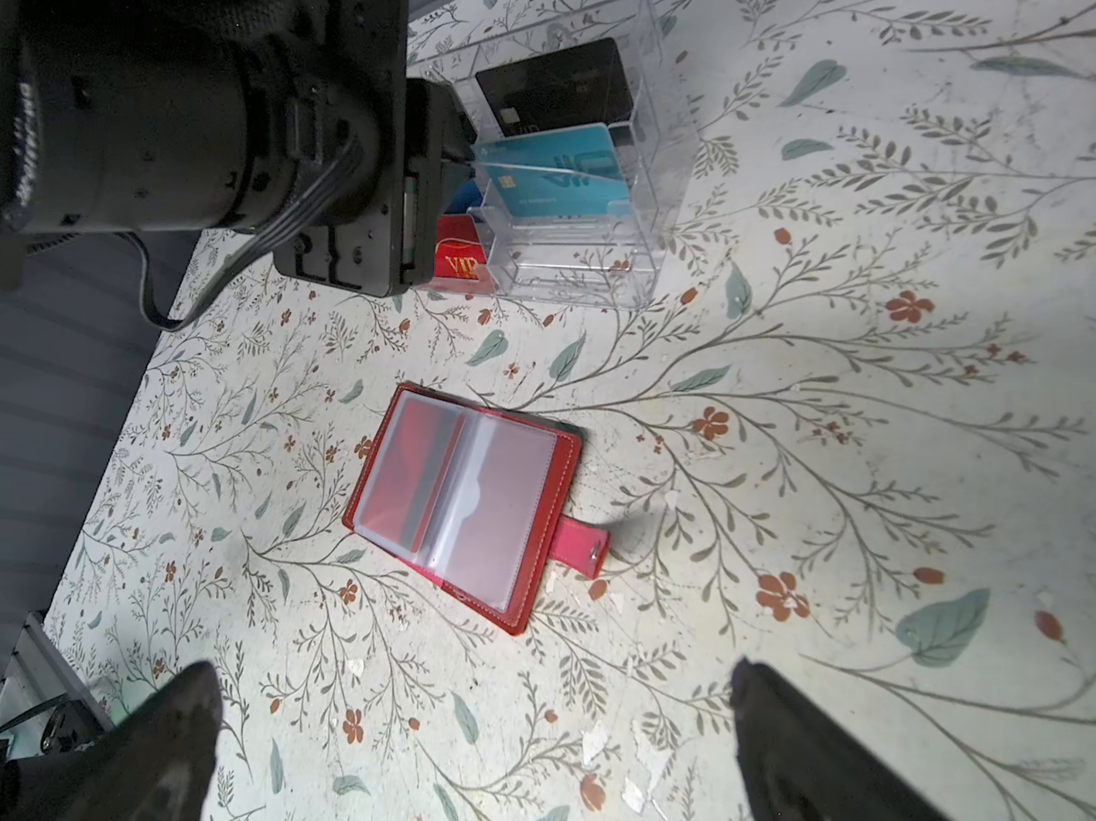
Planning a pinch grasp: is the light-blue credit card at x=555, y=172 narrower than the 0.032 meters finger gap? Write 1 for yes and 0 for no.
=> 0
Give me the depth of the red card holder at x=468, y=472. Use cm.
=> ~31.8 centimeters.
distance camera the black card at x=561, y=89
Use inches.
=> ~10.6 inches.
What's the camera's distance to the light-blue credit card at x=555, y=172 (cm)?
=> ~28.7 centimeters.
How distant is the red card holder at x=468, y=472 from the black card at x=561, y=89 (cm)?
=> ~20.5 centimeters.
